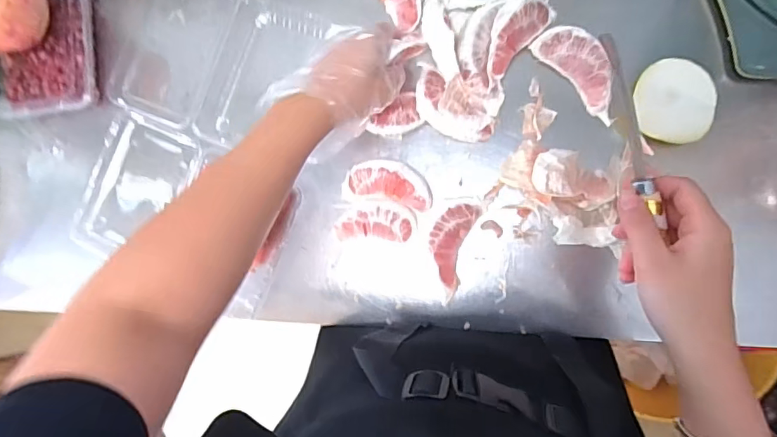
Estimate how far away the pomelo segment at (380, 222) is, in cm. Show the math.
Edge pixels: (334, 224), (416, 227)
Real size ≈ 9.0 cm
Size in pixels = √((416 - 334)² + (227 - 224)²) = 82 px
Focal length ≈ 490 px
Distance = focal length × real size / size in pixels = 490 × 9.0 / 82 = 53.8 cm
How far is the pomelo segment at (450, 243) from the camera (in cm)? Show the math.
Edge pixels: (478, 203), (446, 302)
Real size ≈ 11.2 cm
Size in pixels = √((478 - 446)² + (302 - 203)²) = 104 px
Distance = focal length × real size / size in pixels = 490 × 11.2 / 104 = 52.8 cm
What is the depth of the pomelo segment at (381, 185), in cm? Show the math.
Edge pixels: (344, 180), (432, 196)
Real size ≈ 9.9 cm
Size in pixels = √((432 - 344)² + (196 - 180)²) = 89 px
Distance = focal length × real size / size in pixels = 490 × 9.9 / 89 = 54.5 cm
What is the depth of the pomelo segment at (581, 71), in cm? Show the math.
Edge pixels: (532, 42), (611, 123)
Real size ≈ 11.7 cm
Size in pixels = √((611 - 532)² + (123 - 42)²) = 113 px
Distance = focal length × real size / size in pixels = 490 × 11.7 / 113 = 50.7 cm
